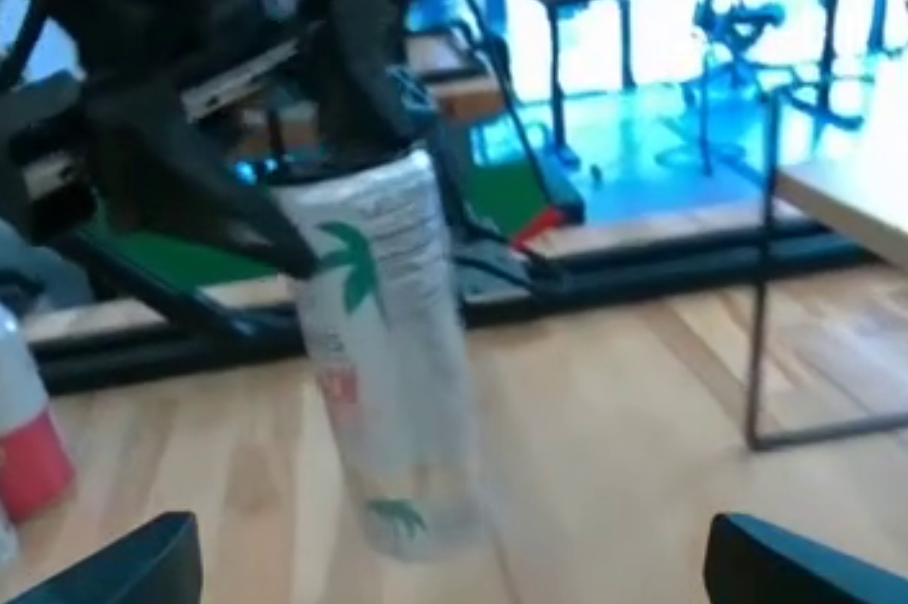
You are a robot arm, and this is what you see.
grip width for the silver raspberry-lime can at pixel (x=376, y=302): 6.0 centimeters.
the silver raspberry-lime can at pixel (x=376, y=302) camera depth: 29.3 centimeters.
